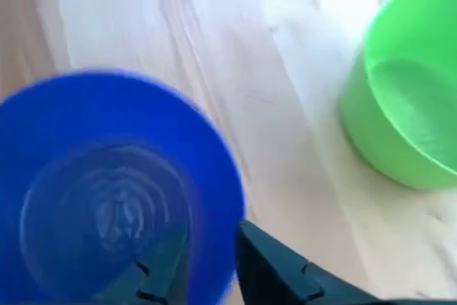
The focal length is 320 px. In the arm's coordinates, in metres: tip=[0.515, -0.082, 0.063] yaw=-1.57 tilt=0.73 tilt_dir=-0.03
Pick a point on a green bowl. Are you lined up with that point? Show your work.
Green bowl: at (418, 99)
Where the gripper would land, going straight down: (200, 257)
Error right in the image: about 0.144 m
Error up in the image: about 0.103 m
Image right, in the arm's axes = (cos(yaw), sin(yaw)) = (cos(-1.57), sin(-1.57)) = (0.001, -1.000)
Image up, in the arm's axes = (-sin(yaw), cos(yaw)) = (1.000, 0.001)
Move = error right * image right + error up * image up = 0.144 * (0.001, -1.000) + 0.103 * (1.000, 0.001) = (0.103, -0.144) m
Target = tip + move = (0.515, -0.082) + (0.103, -0.144) = (0.618, -0.226) m
Distance to move = sqrt(0.103^2 + (-0.144)^2) = 0.177 m
Lined up (within 0.02 m)? 0.177 >= 0.02, so no
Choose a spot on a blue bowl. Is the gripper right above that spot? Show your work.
Blue bowl: at (43, 224)
Where the gripper would land, going straight down: (200, 257)
Error right in the image: about -0.079 m
Error up in the image: about 0.014 m
Image right, in the arm's axes = (cos(yaw), sin(yaw)) = (cos(-1.57), sin(-1.57)) = (0.001, -1.000)
Image up, in the arm's axes = (-sin(yaw), cos(yaw)) = (1.000, 0.001)
Move = error right * image right + error up * image up = -0.079 * (0.001, -1.000) + 0.014 * (1.000, 0.001) = (0.014, 0.079) m
Target = tip + move = (0.515, -0.082) + (0.014, 0.079) = (0.529, -0.003) m
Distance to move = sqrt(0.014^2 + 0.079^2) = 0.080 m
Lined up (within 0.02 m)? 0.080 >= 0.02, so no
